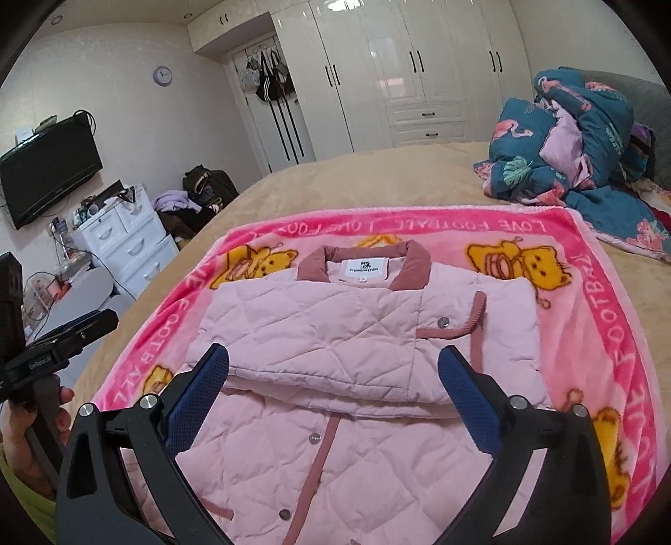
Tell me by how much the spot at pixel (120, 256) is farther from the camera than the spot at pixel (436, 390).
91.0 cm farther.

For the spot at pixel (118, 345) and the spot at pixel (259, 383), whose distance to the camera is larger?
The spot at pixel (118, 345), by depth.

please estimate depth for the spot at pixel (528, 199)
I'd say 56.3 cm.

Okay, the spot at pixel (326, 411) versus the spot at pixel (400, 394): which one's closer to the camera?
That's the spot at pixel (400, 394).

